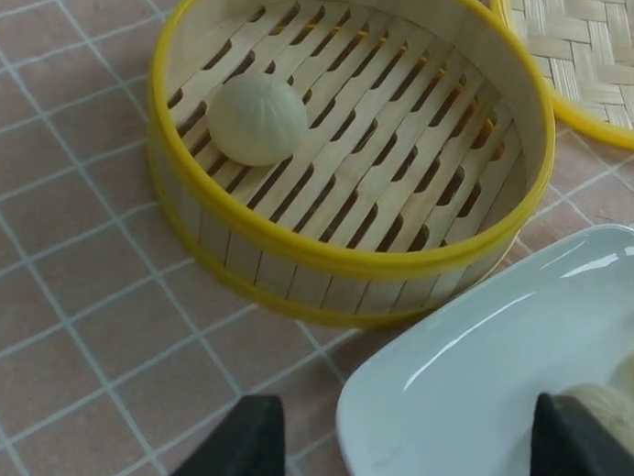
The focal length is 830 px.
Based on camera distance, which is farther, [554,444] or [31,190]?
[31,190]

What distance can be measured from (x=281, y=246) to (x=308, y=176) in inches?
2.89

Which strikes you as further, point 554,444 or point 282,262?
point 282,262

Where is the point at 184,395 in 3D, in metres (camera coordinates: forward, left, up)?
(0.387, 0.061, -0.073)

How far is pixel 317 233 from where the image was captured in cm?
41.1

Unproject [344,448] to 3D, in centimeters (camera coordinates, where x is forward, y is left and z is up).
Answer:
(36.2, -1.2, -9.2)

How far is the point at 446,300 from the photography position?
1.404 ft

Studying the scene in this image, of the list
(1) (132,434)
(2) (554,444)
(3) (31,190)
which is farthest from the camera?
(3) (31,190)

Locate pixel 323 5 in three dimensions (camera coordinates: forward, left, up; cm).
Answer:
(50.7, -0.4, 14.2)

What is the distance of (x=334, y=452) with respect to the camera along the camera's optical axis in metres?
0.384

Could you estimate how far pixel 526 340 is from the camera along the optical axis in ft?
1.419

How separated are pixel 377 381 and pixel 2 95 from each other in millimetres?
252

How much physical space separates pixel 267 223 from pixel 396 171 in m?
0.099

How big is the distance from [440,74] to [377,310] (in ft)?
0.548

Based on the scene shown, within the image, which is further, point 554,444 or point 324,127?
point 324,127

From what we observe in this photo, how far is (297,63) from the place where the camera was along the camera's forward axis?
0.478 m

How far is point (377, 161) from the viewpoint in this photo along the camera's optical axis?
17.86 inches

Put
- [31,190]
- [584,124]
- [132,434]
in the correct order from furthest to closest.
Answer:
[584,124]
[31,190]
[132,434]

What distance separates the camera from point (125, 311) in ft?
1.324

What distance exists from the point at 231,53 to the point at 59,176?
0.381 ft

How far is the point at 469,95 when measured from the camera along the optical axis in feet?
1.591

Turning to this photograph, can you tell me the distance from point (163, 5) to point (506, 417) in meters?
0.318

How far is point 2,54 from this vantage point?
1.547ft
